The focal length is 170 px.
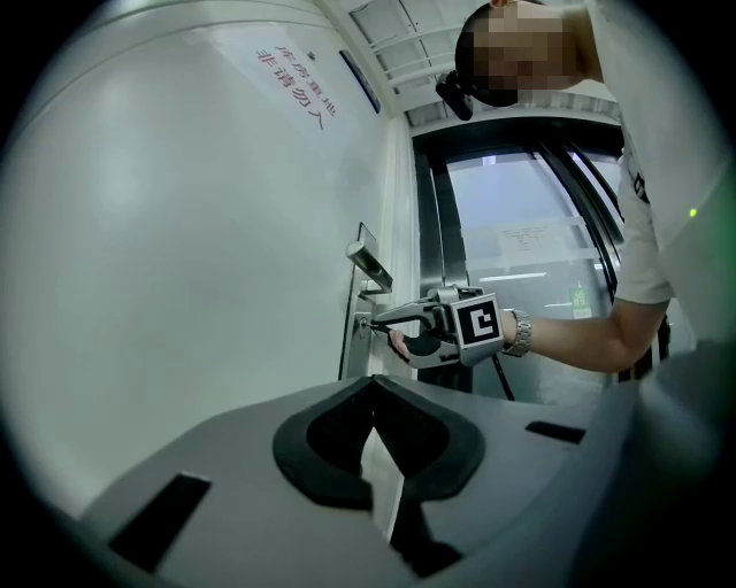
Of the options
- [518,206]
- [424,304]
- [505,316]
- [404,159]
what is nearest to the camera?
[505,316]

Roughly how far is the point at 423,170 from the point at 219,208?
1093 millimetres

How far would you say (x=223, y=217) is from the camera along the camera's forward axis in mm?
122

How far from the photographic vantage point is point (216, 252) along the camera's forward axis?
0.12m

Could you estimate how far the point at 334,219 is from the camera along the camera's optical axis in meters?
0.27

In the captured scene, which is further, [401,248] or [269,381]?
[401,248]

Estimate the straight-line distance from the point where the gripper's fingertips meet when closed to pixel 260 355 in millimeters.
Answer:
122

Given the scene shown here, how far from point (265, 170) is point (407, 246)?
37.6cm

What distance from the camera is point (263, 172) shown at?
0.15 metres

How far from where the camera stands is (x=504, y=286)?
61.3cm

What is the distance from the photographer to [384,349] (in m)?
0.34

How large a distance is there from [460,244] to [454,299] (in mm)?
662

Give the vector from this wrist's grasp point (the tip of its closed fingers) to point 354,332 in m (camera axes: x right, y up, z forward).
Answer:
(-0.032, -0.013, 0.175)

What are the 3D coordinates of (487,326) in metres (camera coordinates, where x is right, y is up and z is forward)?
(0.132, -0.038, 0.171)

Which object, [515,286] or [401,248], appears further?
[515,286]

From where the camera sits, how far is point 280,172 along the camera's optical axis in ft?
0.57

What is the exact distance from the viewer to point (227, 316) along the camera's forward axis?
4.91 inches

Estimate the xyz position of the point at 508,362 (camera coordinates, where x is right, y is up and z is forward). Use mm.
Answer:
(531, -264, 529)

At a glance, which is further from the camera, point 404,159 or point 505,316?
point 404,159

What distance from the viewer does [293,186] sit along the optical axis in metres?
0.19

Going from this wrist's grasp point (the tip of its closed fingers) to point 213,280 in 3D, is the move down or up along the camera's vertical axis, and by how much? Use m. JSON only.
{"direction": "up", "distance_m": 0.064}

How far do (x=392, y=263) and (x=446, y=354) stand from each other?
255 millimetres

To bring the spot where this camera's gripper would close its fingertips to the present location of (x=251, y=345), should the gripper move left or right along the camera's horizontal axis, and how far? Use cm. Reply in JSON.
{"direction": "left", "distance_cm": 11.9}

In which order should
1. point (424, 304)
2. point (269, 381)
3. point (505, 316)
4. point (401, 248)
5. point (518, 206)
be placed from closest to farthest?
1. point (269, 381)
2. point (505, 316)
3. point (424, 304)
4. point (401, 248)
5. point (518, 206)

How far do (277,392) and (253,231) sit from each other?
169 millimetres

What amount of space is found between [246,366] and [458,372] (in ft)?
2.26

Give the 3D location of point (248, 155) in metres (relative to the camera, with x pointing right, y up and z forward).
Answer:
(-0.129, 0.148, 0.134)
